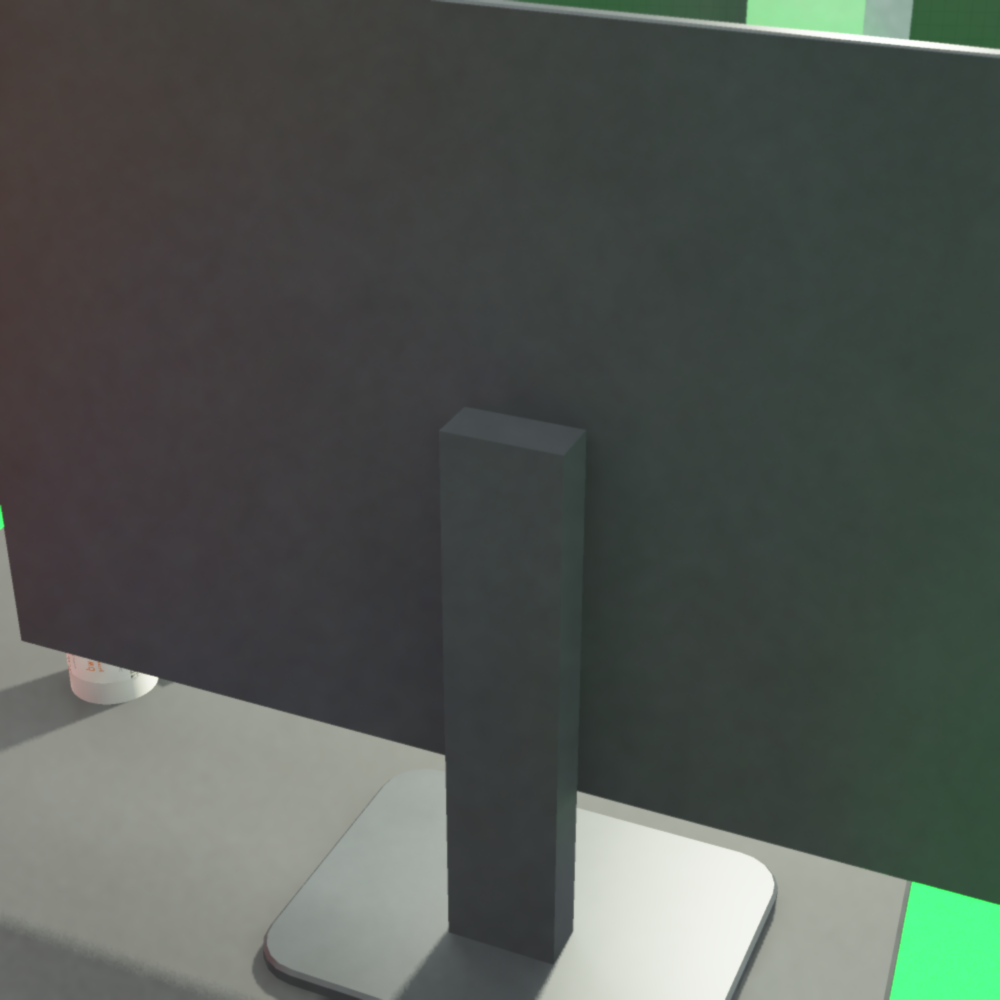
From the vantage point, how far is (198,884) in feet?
2.922

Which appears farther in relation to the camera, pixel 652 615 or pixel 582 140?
pixel 652 615

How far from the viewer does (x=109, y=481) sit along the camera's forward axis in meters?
0.842

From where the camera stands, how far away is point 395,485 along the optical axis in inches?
30.39

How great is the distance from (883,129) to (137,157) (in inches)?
12.64

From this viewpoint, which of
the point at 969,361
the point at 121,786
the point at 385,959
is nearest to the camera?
the point at 969,361

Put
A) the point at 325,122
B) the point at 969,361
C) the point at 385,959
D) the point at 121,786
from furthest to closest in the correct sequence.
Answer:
the point at 121,786, the point at 385,959, the point at 325,122, the point at 969,361

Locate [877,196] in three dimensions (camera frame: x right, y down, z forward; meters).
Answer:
(0.135, -0.108, 0.625)

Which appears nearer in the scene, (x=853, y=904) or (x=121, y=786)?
(x=853, y=904)

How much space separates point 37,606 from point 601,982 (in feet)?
1.127

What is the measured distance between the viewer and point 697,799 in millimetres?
781

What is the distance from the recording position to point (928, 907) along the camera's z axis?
181.9 centimetres

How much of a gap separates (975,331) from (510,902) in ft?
1.160

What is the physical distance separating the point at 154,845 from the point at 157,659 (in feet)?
0.350

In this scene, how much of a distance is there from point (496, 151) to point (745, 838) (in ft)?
1.371

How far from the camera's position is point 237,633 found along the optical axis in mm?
852

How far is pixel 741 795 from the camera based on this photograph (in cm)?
77.0

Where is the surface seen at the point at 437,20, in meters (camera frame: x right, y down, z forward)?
(-0.024, -0.182, 0.665)

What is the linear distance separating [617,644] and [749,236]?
0.199m

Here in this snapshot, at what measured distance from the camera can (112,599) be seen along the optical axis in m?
0.877

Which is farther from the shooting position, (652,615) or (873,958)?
(873,958)

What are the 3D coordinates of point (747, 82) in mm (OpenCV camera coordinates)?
(89, -149, 626)

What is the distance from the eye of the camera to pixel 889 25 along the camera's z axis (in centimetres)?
310.0
